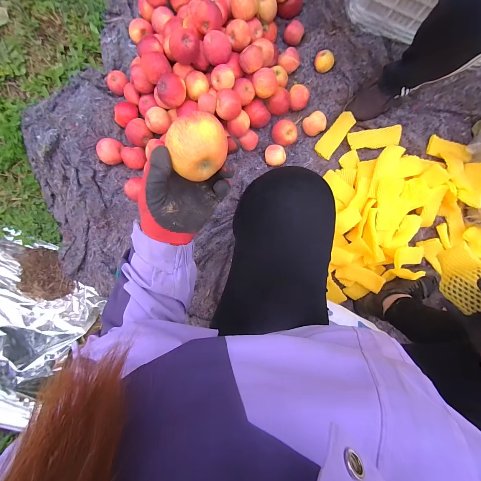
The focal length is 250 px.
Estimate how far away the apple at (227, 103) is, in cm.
74.2
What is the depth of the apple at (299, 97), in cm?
84.1
